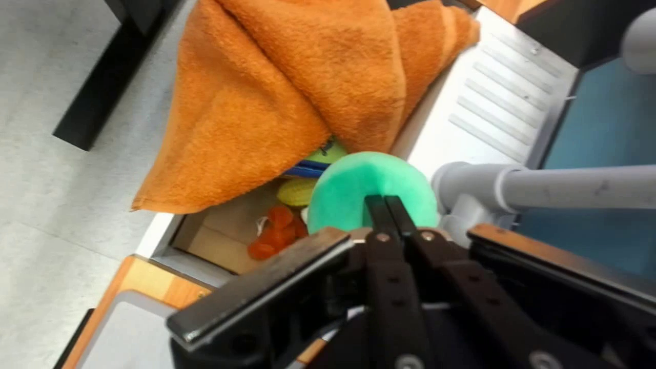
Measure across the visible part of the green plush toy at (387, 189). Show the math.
Actual size ≈ 5.6 cm
Edge pixels: (312, 193), (430, 187)
Size in the image = √((430 - 312)² + (193 - 187)²) = 118 px
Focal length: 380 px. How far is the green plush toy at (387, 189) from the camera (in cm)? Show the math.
Depth = focal length × actual size / size in the image = 380 × 5.6 / 118 = 18.0 cm
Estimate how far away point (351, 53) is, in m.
0.253
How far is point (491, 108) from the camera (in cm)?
32.0
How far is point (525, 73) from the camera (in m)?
0.330
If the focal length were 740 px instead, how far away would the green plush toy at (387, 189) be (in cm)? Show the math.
Depth = focal length × actual size / size in the image = 740 × 5.6 / 118 = 35.1 cm
